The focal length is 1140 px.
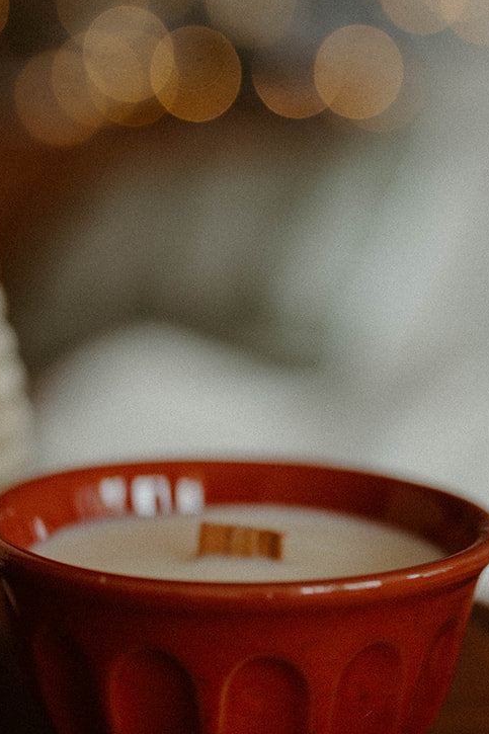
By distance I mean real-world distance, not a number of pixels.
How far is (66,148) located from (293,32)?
1.39 feet

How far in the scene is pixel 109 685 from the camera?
0.90ft

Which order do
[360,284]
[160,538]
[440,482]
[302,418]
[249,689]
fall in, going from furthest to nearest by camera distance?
1. [360,284]
2. [302,418]
3. [440,482]
4. [160,538]
5. [249,689]

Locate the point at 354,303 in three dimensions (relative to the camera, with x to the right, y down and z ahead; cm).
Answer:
(11, -6, 112)

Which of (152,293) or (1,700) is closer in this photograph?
(1,700)

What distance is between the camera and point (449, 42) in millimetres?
1717

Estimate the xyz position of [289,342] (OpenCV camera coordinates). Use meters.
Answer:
(0.04, -0.02, 1.11)

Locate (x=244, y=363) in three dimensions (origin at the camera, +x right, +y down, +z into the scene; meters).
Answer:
(0.00, 0.00, 1.06)

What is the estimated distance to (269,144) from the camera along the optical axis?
1.36m

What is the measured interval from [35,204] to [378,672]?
1.25 meters

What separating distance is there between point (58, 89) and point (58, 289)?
84 centimetres

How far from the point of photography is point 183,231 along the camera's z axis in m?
1.20

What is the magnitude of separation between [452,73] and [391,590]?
115 centimetres

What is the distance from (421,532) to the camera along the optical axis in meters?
0.34

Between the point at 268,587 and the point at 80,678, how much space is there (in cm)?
6

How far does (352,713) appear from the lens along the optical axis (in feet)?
0.90

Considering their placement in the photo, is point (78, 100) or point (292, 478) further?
point (78, 100)

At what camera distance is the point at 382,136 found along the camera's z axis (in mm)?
1239

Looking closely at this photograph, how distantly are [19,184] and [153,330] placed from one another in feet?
1.73

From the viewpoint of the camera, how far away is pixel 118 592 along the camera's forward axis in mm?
259

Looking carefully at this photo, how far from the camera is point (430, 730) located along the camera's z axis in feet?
1.15

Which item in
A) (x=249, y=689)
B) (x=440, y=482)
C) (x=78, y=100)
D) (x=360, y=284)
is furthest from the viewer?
(x=78, y=100)

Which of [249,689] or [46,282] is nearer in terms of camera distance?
[249,689]
